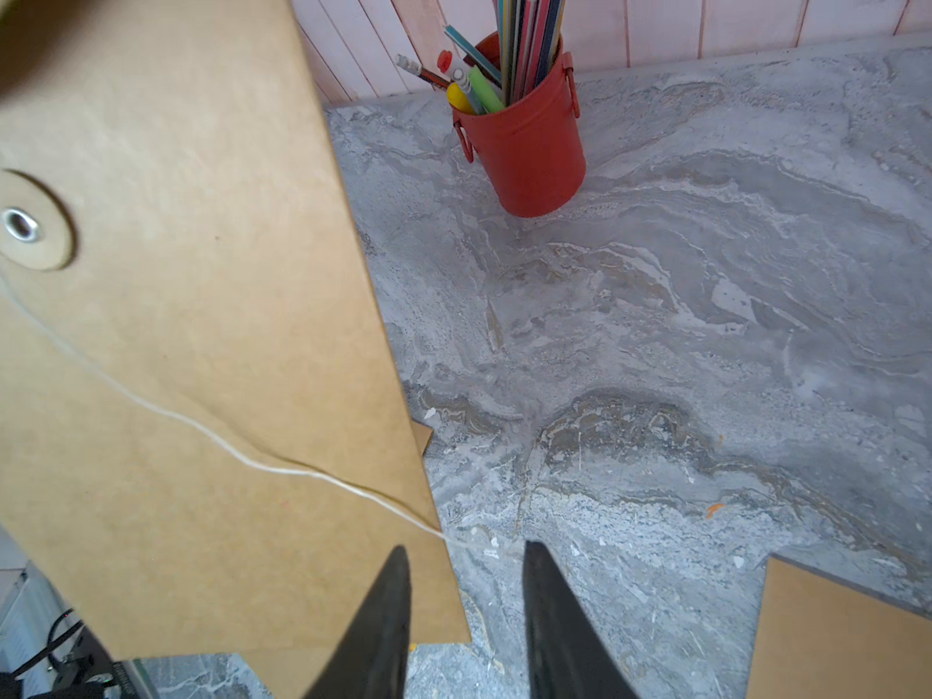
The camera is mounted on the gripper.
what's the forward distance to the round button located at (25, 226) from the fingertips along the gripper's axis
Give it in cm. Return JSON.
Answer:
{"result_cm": 4.0}
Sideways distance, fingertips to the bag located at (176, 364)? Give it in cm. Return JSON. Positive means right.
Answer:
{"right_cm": -8.8}
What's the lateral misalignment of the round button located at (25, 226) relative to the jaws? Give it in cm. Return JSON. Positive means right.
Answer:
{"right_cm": -11.7}
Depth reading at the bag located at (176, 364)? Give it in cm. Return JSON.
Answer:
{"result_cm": 11.6}
